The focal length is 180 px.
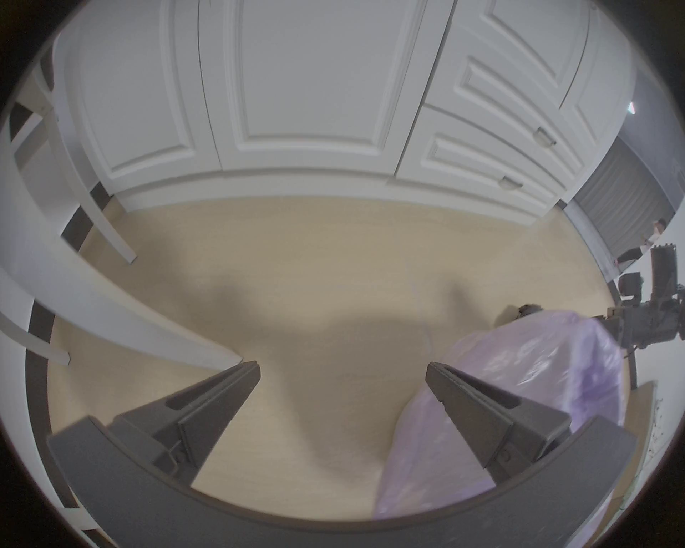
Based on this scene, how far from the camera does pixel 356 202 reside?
1.528 ft

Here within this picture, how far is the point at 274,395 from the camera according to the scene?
22.3 cm

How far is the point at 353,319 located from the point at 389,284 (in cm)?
10.3

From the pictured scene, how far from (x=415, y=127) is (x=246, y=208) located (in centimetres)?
42.0

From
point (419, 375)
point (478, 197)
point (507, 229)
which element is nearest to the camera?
point (419, 375)

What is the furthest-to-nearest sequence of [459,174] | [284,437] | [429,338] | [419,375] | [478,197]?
[478,197], [459,174], [429,338], [419,375], [284,437]

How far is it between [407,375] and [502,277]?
0.400 meters

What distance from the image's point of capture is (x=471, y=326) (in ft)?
1.066

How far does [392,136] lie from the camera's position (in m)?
0.324

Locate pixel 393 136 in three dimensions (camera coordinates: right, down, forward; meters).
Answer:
(0.106, -0.290, 0.324)

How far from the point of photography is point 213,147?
284mm

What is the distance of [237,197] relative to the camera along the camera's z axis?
1.363 feet

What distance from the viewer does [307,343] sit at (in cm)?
27.1

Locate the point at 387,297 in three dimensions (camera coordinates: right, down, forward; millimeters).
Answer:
(82, 42, 335)

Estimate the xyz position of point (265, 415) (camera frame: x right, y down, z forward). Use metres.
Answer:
(-0.107, 0.194, 0.205)

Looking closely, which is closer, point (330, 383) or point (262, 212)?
point (330, 383)

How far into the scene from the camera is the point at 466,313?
0.341 meters

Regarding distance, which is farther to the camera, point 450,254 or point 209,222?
point 450,254

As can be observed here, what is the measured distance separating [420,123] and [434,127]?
3.4cm

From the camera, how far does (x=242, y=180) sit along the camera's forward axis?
0.376 metres

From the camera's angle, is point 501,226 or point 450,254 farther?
point 501,226

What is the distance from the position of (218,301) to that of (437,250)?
0.479 meters

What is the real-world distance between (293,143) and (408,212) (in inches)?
13.15
